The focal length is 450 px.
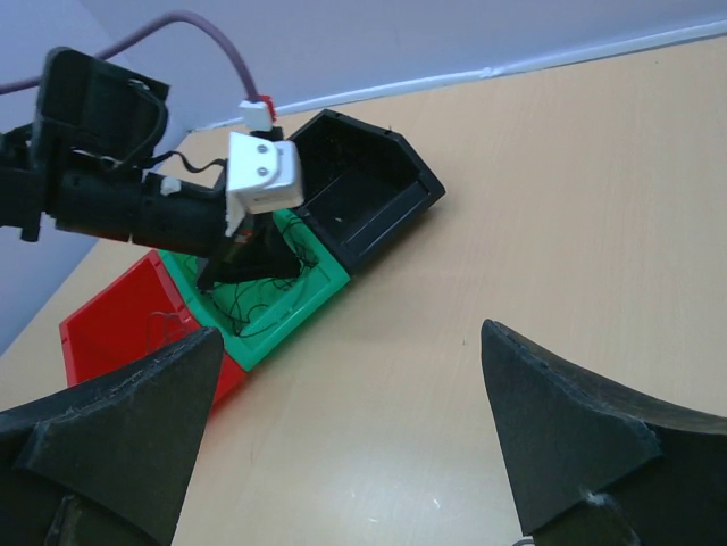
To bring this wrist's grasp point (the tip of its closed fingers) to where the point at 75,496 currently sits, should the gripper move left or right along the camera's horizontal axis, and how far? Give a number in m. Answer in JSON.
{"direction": "left", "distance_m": 0.043}

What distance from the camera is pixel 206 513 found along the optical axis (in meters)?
0.345

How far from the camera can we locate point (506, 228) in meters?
0.398

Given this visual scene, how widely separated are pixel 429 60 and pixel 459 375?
0.451 metres

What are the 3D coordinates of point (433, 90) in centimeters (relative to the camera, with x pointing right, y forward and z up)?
(9.0, 59.5, 24.7)

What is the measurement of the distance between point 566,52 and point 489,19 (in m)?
0.098

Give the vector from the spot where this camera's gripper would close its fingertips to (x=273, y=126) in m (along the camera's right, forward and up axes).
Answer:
(-0.058, 0.158, 0.121)

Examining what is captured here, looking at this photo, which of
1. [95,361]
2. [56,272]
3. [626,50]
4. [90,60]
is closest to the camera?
[90,60]

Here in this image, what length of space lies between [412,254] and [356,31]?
36.3 cm

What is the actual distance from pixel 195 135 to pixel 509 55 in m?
0.576

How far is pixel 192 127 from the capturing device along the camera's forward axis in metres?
0.913

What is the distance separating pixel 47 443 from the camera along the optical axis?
68mm

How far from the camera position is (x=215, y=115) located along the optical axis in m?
0.857

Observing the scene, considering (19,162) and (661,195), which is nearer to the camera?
(19,162)

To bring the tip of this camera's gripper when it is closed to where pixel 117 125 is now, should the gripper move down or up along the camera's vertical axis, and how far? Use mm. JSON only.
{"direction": "up", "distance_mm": 115}

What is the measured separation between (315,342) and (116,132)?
0.226 m

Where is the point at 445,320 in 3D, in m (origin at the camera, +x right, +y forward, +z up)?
(0.065, 0.365, -0.036)

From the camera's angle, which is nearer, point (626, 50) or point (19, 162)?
point (19, 162)

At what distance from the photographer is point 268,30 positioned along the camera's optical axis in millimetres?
653

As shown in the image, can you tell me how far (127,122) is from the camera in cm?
28.5

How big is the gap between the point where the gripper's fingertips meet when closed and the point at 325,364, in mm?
247

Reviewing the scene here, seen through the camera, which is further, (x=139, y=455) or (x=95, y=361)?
(x=95, y=361)

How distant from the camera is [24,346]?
621mm

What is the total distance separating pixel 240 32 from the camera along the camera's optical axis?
67.4cm

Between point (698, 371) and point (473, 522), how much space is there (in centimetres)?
16.3

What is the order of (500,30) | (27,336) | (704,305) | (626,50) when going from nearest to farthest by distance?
(704,305), (626,50), (500,30), (27,336)

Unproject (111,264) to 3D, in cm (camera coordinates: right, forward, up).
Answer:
(-37.6, 66.1, 1.7)
